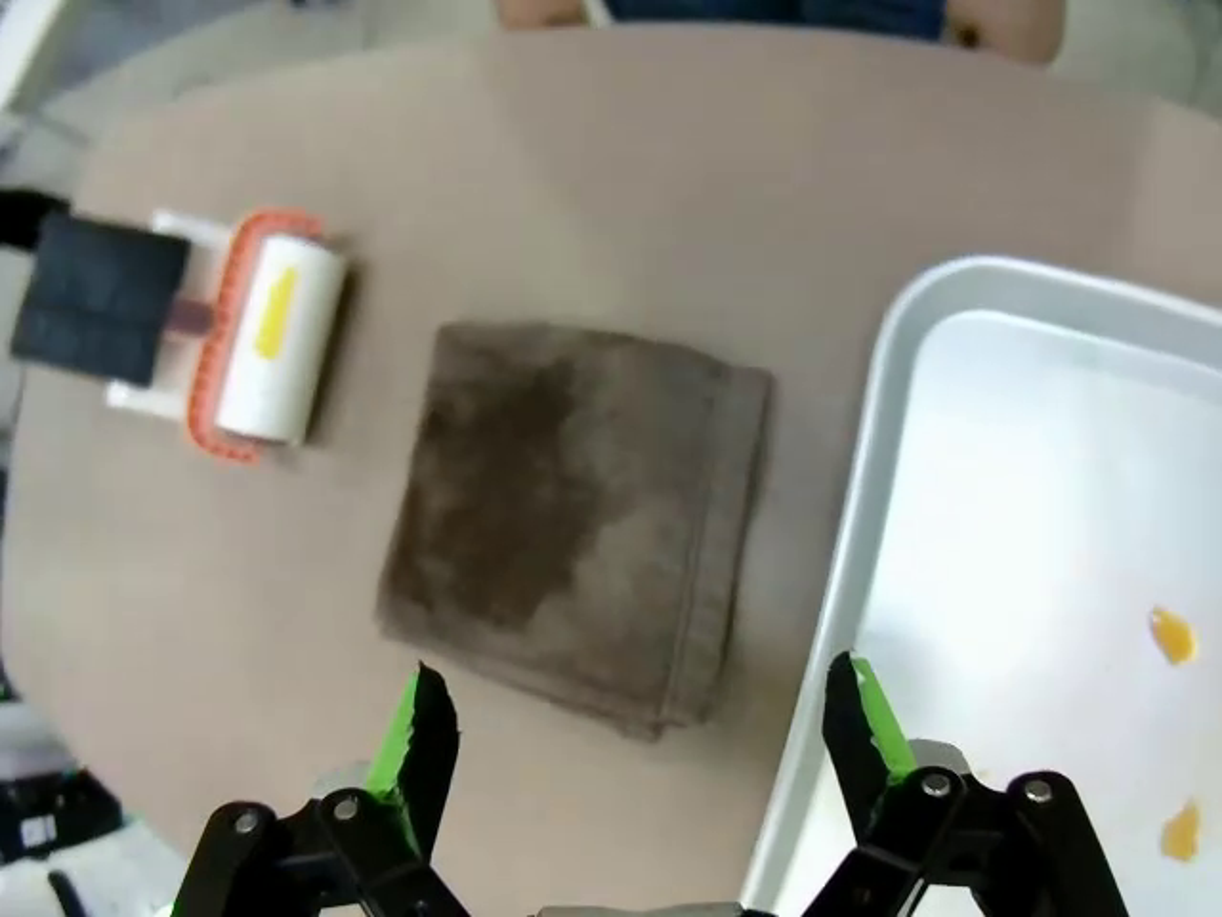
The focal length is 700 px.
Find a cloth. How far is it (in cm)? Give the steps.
Position in the image: (564, 516)
Endpoints: (536, 694), (619, 333)
Apparent span = √((619 - 536)² + (694 - 333)²) = 370 px
Physical span ≈ 17.7 cm
Distance from the camera = focal length × physical span / apparent span = 700 × 17.7 / 370 = 33.5 cm
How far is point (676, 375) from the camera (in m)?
0.300
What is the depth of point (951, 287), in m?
0.244
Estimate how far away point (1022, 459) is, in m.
0.234
